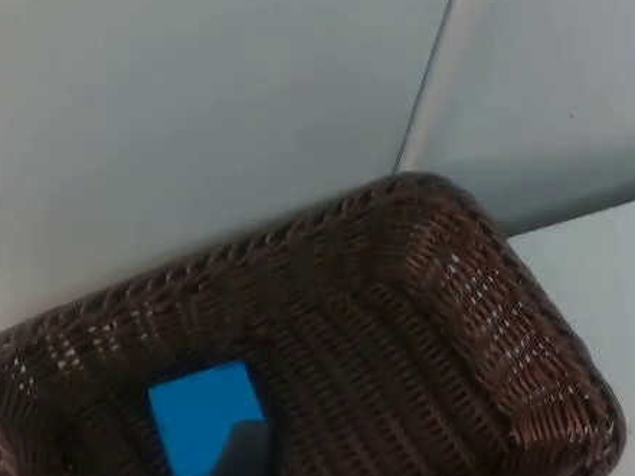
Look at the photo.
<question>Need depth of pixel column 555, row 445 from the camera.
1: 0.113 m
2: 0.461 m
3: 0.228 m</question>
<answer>2</answer>
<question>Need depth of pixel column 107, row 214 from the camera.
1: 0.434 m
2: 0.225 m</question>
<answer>1</answer>
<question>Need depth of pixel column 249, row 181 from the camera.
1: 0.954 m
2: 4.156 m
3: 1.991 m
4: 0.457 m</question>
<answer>4</answer>
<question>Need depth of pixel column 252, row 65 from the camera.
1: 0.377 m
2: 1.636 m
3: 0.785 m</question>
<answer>1</answer>
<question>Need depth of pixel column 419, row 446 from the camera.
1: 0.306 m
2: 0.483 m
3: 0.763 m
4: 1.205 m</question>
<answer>2</answer>
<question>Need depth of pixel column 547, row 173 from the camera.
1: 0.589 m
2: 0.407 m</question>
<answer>1</answer>
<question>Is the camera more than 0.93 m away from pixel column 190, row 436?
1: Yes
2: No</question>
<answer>2</answer>
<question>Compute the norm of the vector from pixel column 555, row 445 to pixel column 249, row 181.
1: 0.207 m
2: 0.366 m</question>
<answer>1</answer>
